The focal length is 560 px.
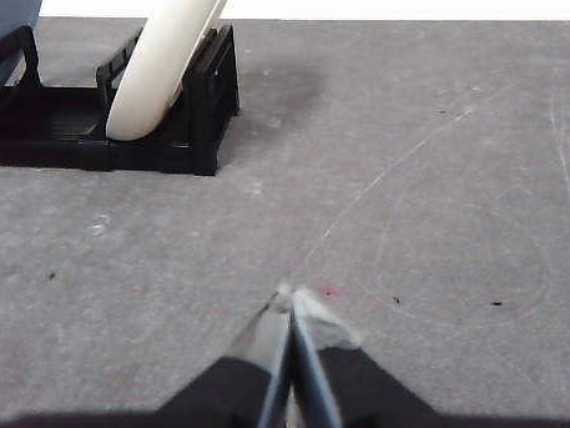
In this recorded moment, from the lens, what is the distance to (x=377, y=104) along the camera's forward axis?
0.516m

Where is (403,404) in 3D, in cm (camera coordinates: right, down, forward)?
(1.7, 2.8, 8.2)

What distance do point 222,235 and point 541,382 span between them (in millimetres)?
196

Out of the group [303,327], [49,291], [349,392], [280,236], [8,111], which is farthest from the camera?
[8,111]

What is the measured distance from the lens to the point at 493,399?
254 millimetres

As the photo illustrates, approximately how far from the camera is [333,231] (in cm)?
35.9

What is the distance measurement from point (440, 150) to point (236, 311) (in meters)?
0.227

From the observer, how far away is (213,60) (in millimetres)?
407

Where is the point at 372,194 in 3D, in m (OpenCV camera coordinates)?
(0.061, -0.014, 0.392)

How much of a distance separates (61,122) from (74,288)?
22.0 cm

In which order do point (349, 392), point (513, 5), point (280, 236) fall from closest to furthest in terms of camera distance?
1. point (349, 392)
2. point (280, 236)
3. point (513, 5)

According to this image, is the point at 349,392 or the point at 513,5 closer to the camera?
the point at 349,392

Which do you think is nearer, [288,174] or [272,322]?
[272,322]

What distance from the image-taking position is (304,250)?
0.344 metres

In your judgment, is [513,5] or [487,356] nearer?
[487,356]

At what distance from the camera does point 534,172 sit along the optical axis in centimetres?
40.9

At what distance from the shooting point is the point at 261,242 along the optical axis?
0.351 meters

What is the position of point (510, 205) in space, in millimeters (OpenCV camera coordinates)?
(152, -6, 377)

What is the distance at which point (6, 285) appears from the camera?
1.063ft

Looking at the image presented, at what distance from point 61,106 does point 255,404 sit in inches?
19.20

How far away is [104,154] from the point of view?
0.419 meters

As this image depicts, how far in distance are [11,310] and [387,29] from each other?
1.843 ft

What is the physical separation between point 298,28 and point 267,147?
0.319 meters
